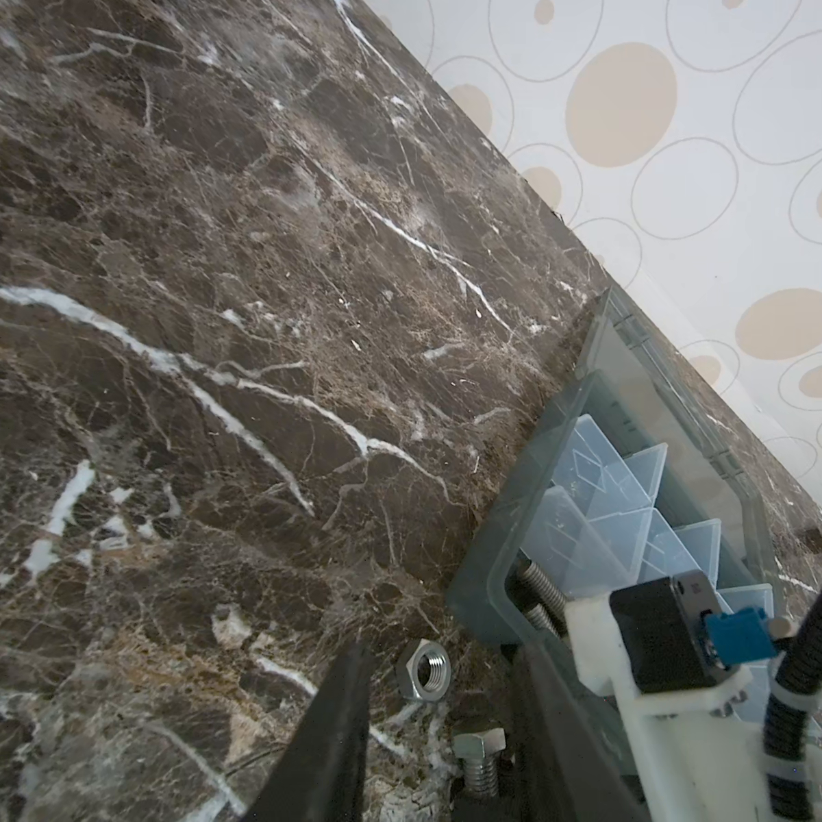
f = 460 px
The sideways and vertical offset from the gripper's axis to the silver screw near (x=477, y=746) is 2.0 cm right and 14.4 cm down.
The forward offset of the nut near (x=427, y=655) from the gripper's fingertips along the gripper's axis is 9.1 cm.
The horizontal offset in the image from the tool tip to the nut near (x=427, y=655) is 0.4 cm left.
